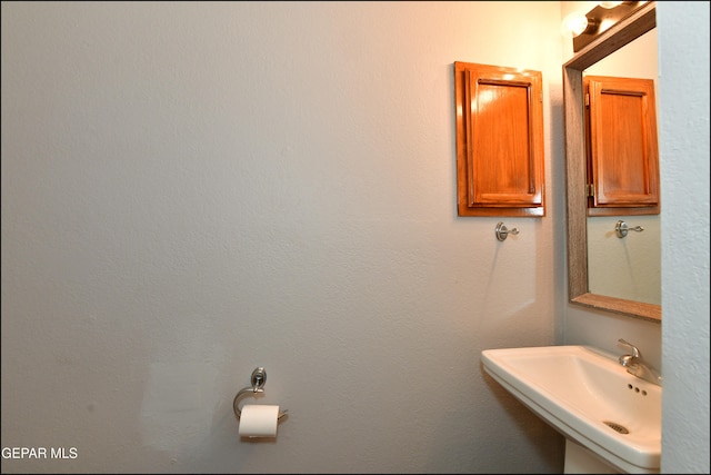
Out of the chrome faucet and the wooden medicine cabinet at pixel (499, 141), the one further from the camera is the wooden medicine cabinet.
The object referred to as the wooden medicine cabinet at pixel (499, 141) is roughly 426mm long.
For the toilet paper holder, the width is 141mm.
The estimated width of the wooden medicine cabinet at pixel (499, 141) is 245mm.
